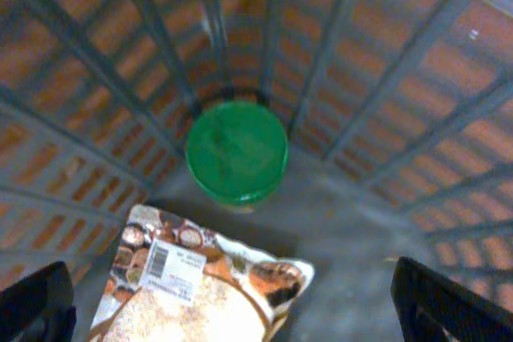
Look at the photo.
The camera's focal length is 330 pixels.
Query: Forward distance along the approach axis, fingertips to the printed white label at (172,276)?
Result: Roughly 12.0 centimeters.
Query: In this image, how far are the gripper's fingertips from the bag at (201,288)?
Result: Roughly 17.0 centimeters.
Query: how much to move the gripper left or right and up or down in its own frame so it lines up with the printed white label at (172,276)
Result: 4.9 centimeters left / 12.2 centimeters down.
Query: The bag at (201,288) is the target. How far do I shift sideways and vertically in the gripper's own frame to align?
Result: 2.5 centimeters left / 12.6 centimeters down.
